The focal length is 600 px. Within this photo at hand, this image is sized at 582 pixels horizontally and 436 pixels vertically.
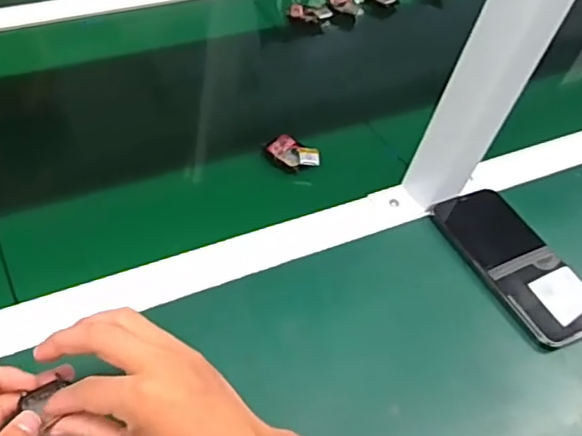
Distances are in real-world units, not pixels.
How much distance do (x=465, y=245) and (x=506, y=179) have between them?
1364 mm

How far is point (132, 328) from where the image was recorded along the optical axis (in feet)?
1.123

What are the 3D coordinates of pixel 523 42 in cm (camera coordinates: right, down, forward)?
(16.2, -12.7, 46.3)

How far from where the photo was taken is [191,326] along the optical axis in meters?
0.470

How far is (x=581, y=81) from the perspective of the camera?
1.418 m

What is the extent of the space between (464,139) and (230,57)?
46.5cm

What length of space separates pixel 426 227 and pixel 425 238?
0.043 feet

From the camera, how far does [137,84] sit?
0.880m

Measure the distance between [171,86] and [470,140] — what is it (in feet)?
1.674

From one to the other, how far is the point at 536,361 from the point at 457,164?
0.173 meters

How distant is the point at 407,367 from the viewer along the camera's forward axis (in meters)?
0.494

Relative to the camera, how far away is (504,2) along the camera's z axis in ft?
1.504

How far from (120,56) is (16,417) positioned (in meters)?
0.616

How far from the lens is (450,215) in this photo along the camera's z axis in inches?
23.25

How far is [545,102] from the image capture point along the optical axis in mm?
1495

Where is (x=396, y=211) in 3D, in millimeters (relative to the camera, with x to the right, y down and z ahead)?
(95, -6, 588)

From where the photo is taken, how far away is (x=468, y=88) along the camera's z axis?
51.0cm

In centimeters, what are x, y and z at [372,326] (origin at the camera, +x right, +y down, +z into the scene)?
(6.3, 9.0, 51.1)
